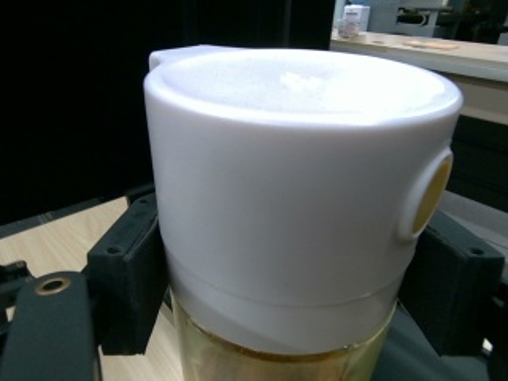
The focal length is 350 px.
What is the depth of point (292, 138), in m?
0.041
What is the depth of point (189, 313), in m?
0.066
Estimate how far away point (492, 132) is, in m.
0.273
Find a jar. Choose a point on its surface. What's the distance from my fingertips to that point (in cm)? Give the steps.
Where the fingertips would meet: at (274, 217), depth ≈ 11.2 cm
Jar: at (292, 207), depth ≈ 4.6 cm
Ahead = object depth − fingertip depth = 4.6 − 11.2 = -6.6 cm
Right of the fingertips ≈ -0.3 cm
Down from the fingertips ≈ -0.6 cm
Straight-line distance = √(ahead² + right² + down²) = √((-6.6)² + (-0.3)² + (-0.6)²) = 6.6 cm
